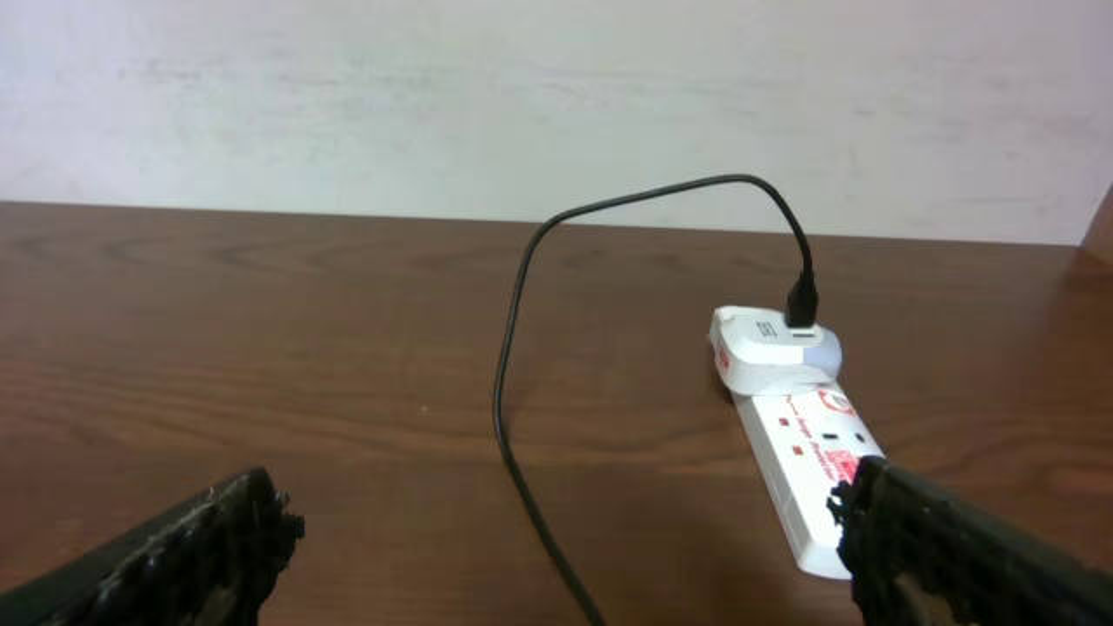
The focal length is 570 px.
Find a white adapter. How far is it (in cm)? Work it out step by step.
Location: (778, 362)
Edge pixels: (754, 455), (856, 414)
Apparent size = sqrt((856 - 754)^2 + (455 - 414)^2) = 110 px
Real size: about 6.2 cm
Depth = focal length * real size / apparent size = 570 * 6.2 / 110 = 32.1 cm
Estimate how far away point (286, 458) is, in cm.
32.0
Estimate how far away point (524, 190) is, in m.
0.59
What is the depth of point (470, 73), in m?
0.54
